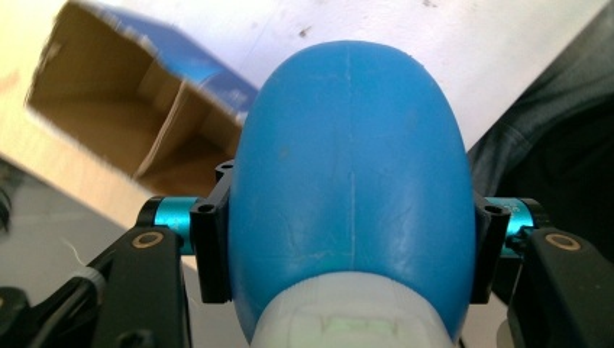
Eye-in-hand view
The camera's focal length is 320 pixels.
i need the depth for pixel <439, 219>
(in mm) 70
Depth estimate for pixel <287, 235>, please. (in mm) 68
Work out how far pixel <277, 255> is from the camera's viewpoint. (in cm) 6.7
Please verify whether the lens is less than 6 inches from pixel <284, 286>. yes
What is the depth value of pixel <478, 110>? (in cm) 39.4
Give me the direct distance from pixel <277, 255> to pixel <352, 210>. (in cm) 1.9
